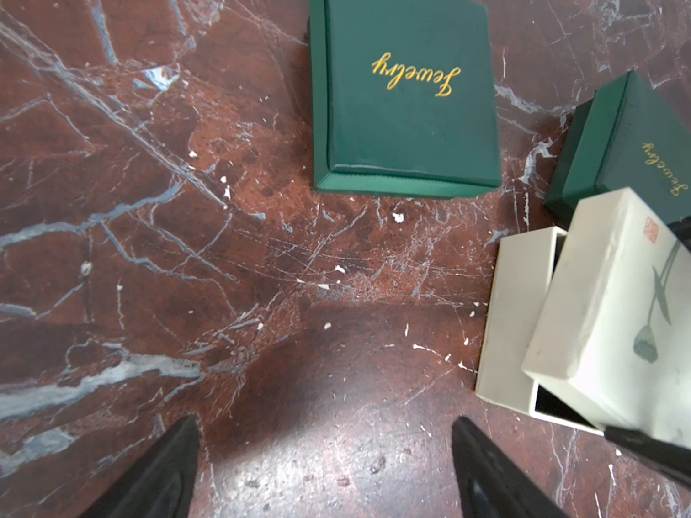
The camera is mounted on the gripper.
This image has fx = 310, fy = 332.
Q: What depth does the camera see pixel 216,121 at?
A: 0.133 m.
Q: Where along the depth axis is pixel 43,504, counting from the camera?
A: Estimated at 0.098 m.
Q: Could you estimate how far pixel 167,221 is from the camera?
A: Roughly 0.122 m.
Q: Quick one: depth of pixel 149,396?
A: The depth is 0.113 m.
